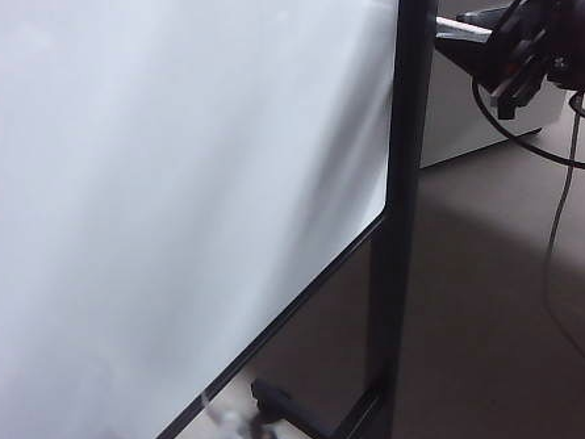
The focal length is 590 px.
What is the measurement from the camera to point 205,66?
1.035 feet

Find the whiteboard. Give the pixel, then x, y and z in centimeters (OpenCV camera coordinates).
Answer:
(115, 158), at (-8.6, -3.0, 29.2)

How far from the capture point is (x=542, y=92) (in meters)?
1.729

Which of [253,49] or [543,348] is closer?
[253,49]

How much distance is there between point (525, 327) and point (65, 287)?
1192 mm

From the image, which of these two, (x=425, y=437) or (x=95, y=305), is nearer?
(x=95, y=305)

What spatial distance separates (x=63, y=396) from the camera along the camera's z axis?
0.330 meters

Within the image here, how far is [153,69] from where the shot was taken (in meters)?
0.289

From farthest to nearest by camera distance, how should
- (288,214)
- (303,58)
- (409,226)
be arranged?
(409,226)
(288,214)
(303,58)

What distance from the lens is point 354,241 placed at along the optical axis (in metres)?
0.561

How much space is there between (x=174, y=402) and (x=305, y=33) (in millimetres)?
265

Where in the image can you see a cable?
(555, 228)

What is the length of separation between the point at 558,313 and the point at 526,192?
42.1cm

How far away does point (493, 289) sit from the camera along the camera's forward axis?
54.48 inches

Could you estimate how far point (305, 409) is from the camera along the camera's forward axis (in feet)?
3.533

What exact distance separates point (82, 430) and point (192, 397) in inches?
3.82

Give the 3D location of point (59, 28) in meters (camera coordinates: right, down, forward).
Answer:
(-0.094, -0.077, 0.243)

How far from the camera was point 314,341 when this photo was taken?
129.6 cm

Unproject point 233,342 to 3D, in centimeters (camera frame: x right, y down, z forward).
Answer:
(-4.5, 9.3, 45.3)
